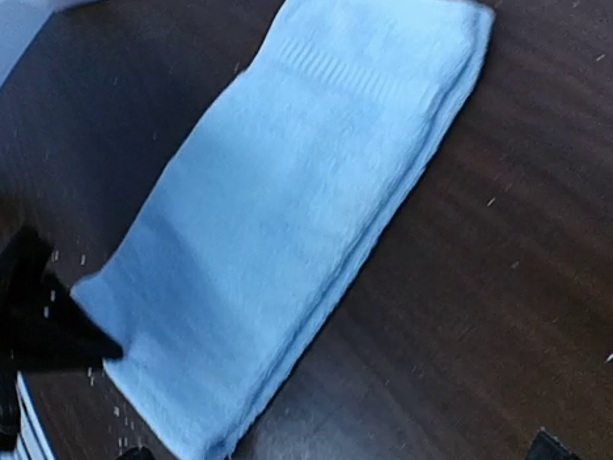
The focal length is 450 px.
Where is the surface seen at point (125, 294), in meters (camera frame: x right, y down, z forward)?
(-0.139, 0.048, 0.318)

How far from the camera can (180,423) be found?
0.259 m

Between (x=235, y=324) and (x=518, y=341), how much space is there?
16.8 centimetres

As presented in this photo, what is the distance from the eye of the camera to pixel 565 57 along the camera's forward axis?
232 millimetres

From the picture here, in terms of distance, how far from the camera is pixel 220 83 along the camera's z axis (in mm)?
353

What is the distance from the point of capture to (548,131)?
227mm

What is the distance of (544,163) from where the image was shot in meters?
0.223

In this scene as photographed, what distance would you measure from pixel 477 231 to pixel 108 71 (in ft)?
1.392

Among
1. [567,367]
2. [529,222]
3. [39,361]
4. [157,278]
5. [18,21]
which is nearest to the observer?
[567,367]

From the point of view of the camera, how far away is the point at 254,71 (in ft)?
1.081

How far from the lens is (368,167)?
10.34 inches

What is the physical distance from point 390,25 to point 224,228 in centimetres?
17.8

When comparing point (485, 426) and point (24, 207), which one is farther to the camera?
point (24, 207)

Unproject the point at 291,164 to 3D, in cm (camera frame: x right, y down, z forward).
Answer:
(-1.0, -4.3, 28.9)

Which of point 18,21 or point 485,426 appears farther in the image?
point 18,21

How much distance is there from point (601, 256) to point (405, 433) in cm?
14.2

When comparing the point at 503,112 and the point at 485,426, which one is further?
the point at 503,112

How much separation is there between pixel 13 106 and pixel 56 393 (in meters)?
0.455

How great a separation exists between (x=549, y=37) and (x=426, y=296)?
0.612ft

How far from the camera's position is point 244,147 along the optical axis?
12.17 inches

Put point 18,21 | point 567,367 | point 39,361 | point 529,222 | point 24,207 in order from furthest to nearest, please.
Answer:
point 18,21 → point 24,207 → point 39,361 → point 529,222 → point 567,367

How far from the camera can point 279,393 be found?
10.10 inches

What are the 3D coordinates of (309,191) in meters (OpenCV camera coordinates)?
(0.002, -0.024, 0.276)
